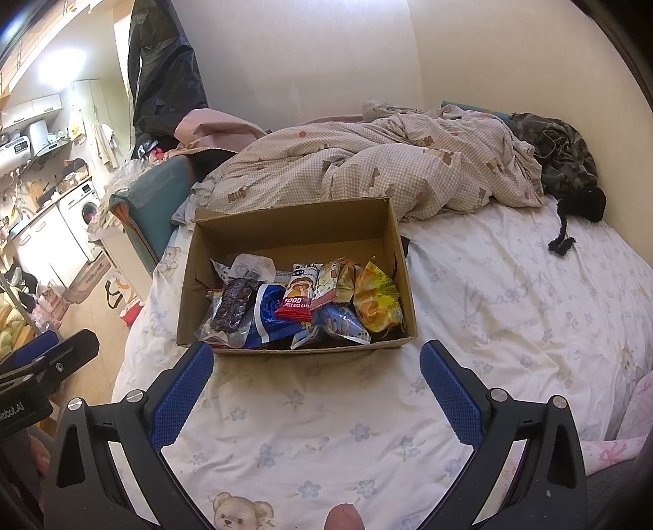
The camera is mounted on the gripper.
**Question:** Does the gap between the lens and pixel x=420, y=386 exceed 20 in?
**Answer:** No

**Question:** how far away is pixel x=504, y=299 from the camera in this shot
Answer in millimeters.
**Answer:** Depth: 308 mm.

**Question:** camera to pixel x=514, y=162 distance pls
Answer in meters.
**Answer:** About 0.485 m.

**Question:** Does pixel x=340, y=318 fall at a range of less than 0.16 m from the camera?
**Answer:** No

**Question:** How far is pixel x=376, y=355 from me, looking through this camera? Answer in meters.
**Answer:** The camera is 0.305 m from pixel x=376, y=355.

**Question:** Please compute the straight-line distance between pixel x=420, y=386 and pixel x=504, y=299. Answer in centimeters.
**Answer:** Around 19.7 cm, point to point.

